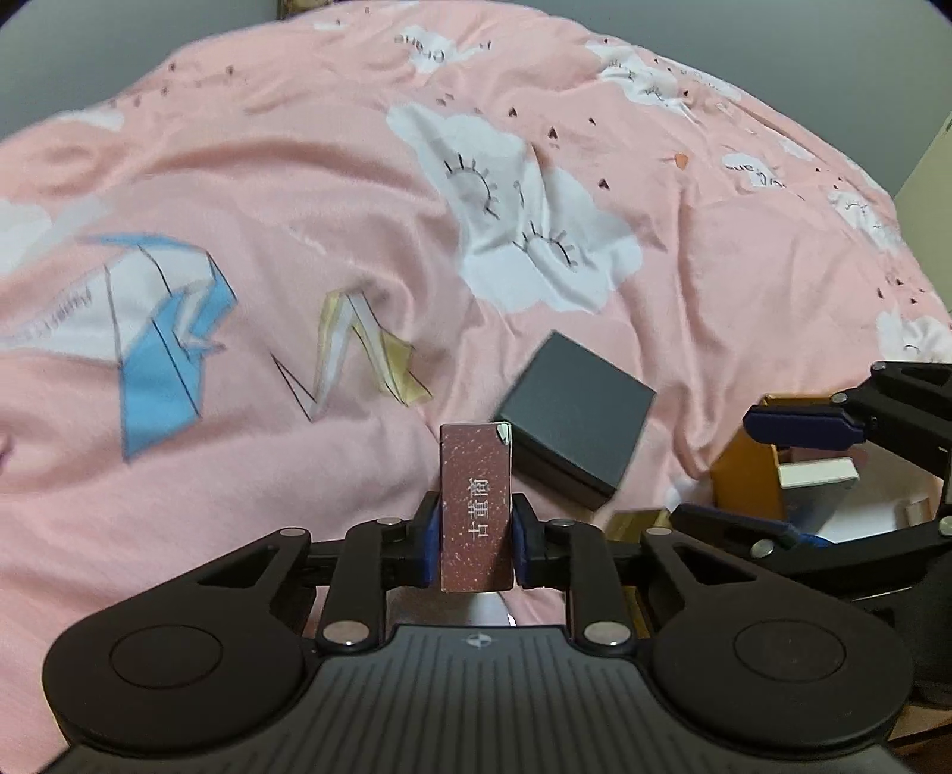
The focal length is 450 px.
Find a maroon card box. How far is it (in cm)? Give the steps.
Location: (476, 506)
Opposite edges: (476, 424), (476, 592)
Size in pixels = 592 − 424 = 168 px
True size ≈ 5.3 cm
Distance = focal length × true size ÷ size in pixels = 450 × 5.3 ÷ 168 = 14.2 cm
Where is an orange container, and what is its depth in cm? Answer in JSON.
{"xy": [747, 477], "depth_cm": 22.3}
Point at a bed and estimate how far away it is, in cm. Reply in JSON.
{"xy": [297, 149], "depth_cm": 24.9}
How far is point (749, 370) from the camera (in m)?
0.293
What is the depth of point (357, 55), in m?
0.438
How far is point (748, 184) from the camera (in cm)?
50.2
